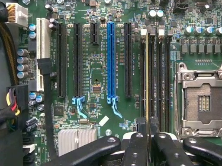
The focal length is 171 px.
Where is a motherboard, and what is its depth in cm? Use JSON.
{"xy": [100, 58], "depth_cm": 21.4}
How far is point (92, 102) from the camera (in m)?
0.213
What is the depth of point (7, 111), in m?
0.156
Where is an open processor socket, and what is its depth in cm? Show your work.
Position in the image: (204, 103)
Opposite edges: (204, 70), (204, 136)
Apparent size = 136 - 70 = 66 px
True size ≈ 8.4 cm
Depth = focal length · true size / apparent size = 171 · 8.4 / 66 = 21.8 cm
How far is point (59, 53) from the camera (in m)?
0.208
